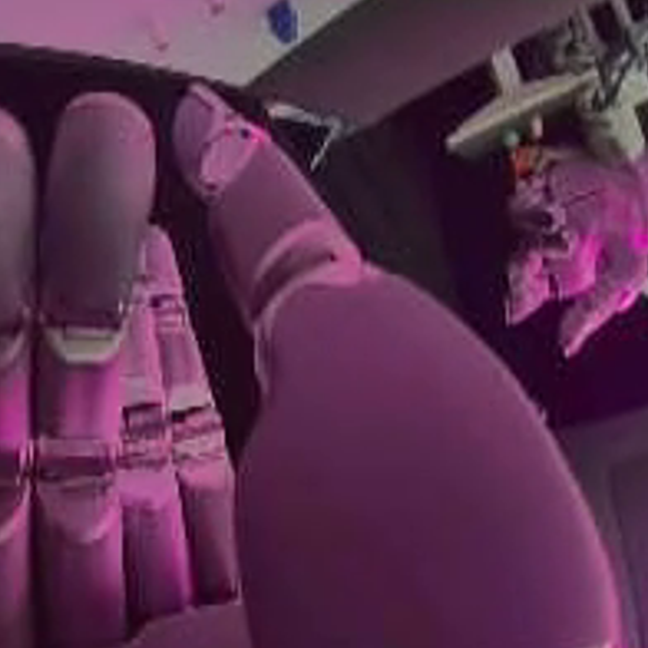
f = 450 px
Measured in 3D, the distance from pixel x=97, y=1 to pixel x=229, y=11 is 9.9 centimeters.
In the real scene, pixel x=593, y=438 and pixel x=87, y=41 are separated by 301.6 centimeters, point to point.
The image puts pixel x=97, y=1 at a depth of 19.6 centimeters.
Depth-wise, pixel x=593, y=438 exceeds pixel x=229, y=11 by 223.6 centimeters.
The camera is separated from pixel x=104, y=24 by 21.6 centimeters.
For pixel x=325, y=38 versus pixel x=636, y=395, closer to the camera is pixel x=325, y=38.
Pixel x=87, y=41 sits 22.0 centimeters from the camera.
